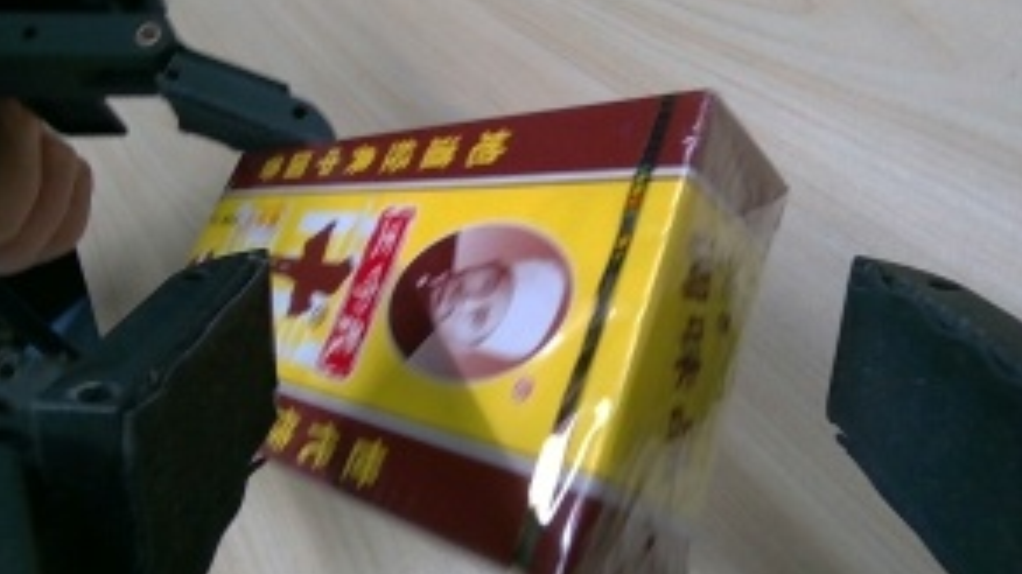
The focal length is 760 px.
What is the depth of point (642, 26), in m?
0.230
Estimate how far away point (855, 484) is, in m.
0.142
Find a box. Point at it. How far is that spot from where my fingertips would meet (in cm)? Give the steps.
Where the fingertips would meet: pixel (538, 282), depth: about 11.2 cm
Box: pixel (519, 253), depth: about 10.1 cm
Ahead = object depth - fingertip depth = 10.1 - 11.2 = -1.1 cm
Right of the fingertips: about -0.3 cm
Down from the fingertips: about -0.4 cm
Straight-line distance = sqrt(ahead^2 + right^2 + down^2) = sqrt((-1.1)^2 + (-0.3)^2 + (-0.4)^2) = 1.2 cm
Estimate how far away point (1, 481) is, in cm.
6.1
